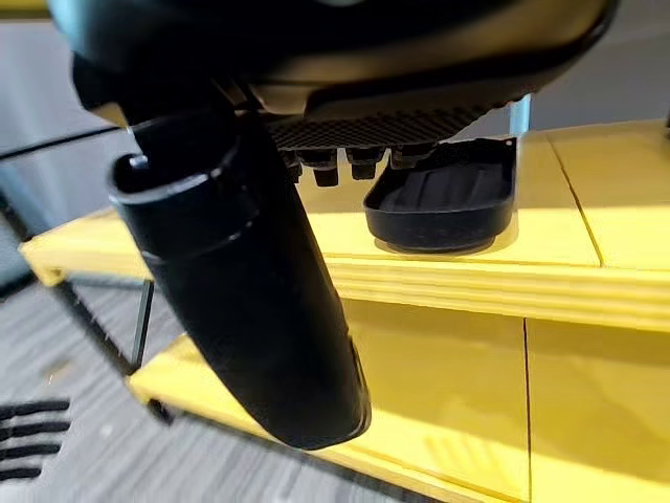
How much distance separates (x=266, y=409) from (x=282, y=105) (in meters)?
0.07

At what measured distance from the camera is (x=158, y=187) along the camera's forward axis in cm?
5.6

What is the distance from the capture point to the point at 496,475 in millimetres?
459

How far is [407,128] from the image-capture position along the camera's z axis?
7.0cm

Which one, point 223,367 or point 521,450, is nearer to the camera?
point 223,367

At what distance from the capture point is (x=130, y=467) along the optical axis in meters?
0.82

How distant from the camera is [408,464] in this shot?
49.3 centimetres

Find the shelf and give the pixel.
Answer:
(564, 252)

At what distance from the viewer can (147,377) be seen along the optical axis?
0.82m

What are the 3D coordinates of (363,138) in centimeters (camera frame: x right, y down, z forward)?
(0.8, -3.0, 7.6)

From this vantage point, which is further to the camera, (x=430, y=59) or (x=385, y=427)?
(x=385, y=427)

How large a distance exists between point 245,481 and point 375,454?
391mm

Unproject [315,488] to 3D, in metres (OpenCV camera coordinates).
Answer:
(-0.036, 0.487, 0.679)

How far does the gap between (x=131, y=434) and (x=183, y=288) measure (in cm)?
113.0

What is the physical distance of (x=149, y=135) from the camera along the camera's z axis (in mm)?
53

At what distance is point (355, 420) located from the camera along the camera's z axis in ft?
0.28

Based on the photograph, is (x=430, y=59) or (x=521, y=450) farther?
(x=521, y=450)
